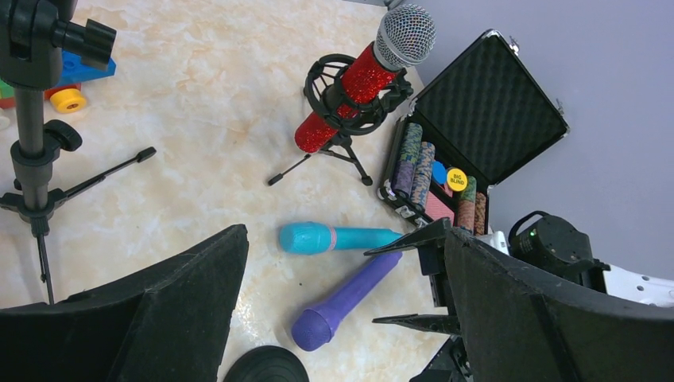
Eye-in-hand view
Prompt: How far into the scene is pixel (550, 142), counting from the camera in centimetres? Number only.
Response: 74.0

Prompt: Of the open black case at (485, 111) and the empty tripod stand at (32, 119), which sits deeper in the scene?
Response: open black case

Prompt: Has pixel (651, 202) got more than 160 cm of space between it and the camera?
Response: No

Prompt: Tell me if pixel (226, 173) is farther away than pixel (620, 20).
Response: No

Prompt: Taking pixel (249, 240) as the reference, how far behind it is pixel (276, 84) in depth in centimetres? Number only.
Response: 11.1

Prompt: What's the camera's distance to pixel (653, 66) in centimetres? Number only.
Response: 61.8

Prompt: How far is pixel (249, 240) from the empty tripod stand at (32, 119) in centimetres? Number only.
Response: 29.0

